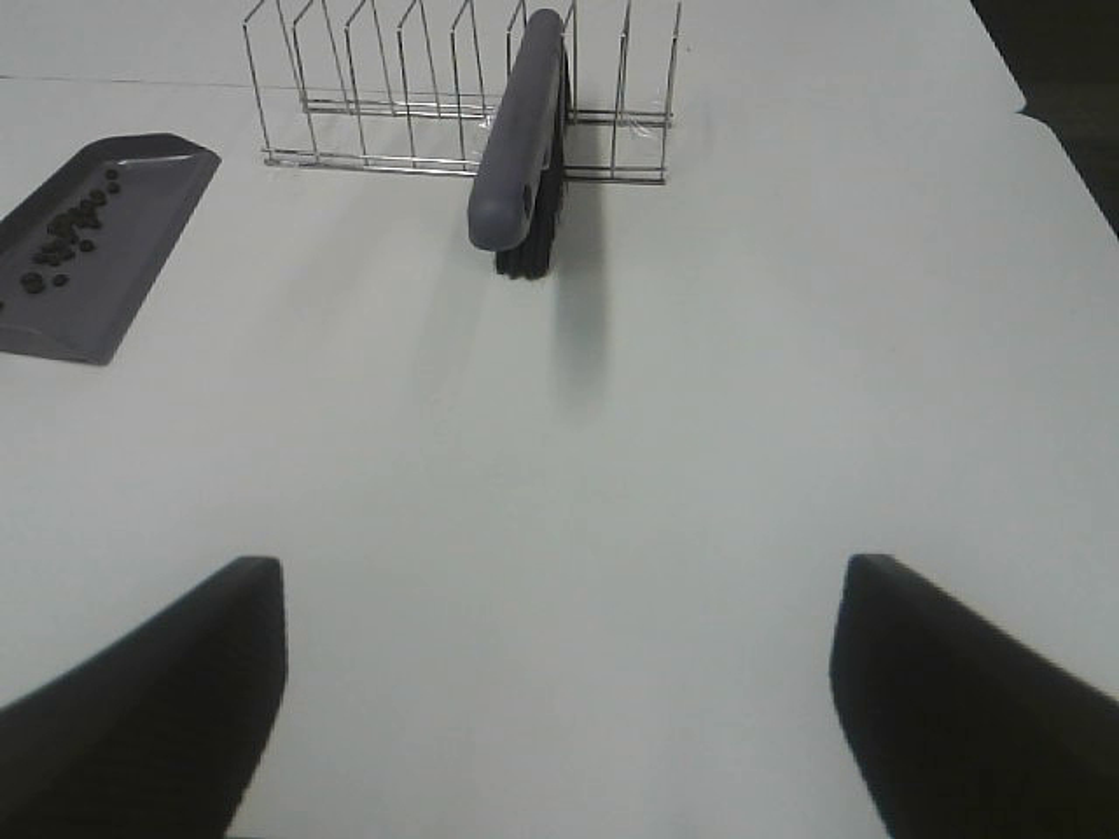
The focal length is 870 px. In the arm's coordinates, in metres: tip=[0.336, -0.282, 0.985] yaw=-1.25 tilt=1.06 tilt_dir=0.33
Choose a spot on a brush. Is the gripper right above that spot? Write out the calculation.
Brush: pixel (520, 138)
Going straight down, the gripper lands: below the picture
Gap right in the picture: about -0.017 m
Gap up in the picture: about 0.336 m
Picture right, in the arm's axes = (cos(yaw), sin(yaw)) = (cos(-1.25), sin(-1.25)) = (0.315, -0.949)
Picture up, in the arm's axes = (-sin(yaw), cos(yaw)) = (0.949, 0.315)
Move = gap right * picture right + gap up * picture up = -0.017 * (0.315, -0.949) + 0.336 * (0.949, 0.315) = (0.314, 0.122) m
Target = tip + move = (0.336, -0.282) + (0.314, 0.122) = (0.650, -0.160) m
Length of the move = sqrt(0.314^2 + 0.122^2) = 0.337 m
Lined up (within 0.02 m)? 0.337 >= 0.02, so no
